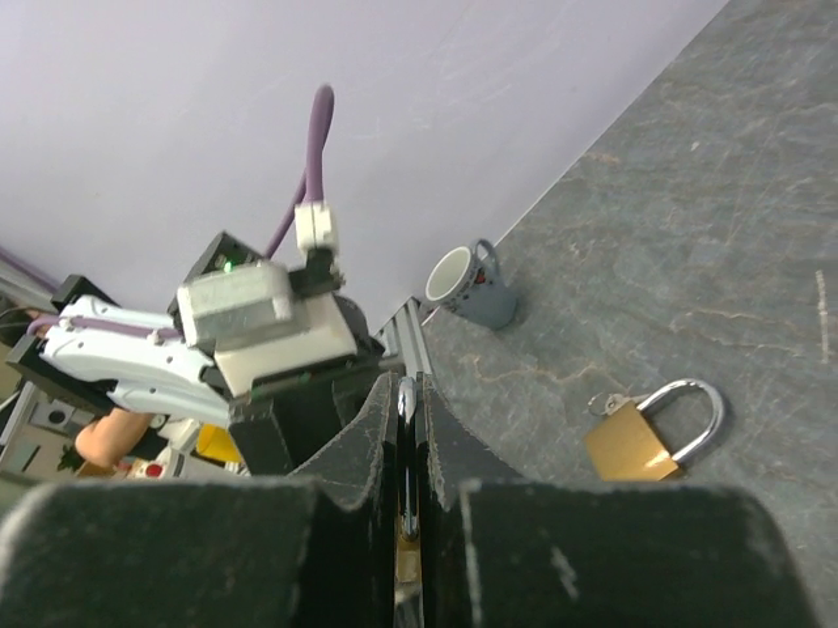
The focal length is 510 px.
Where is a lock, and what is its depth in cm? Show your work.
Location: (626, 452)
Opposite edges: (587, 449), (722, 417)
Apparent size = √((722 - 587)² + (449 - 417)²) = 139 px
Actual size ≈ 9.7 cm
Depth = focal length · actual size / apparent size = 510 · 9.7 / 139 = 35.6 cm
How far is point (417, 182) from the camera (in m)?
0.706
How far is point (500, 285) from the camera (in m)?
0.564
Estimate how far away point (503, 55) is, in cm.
63.1
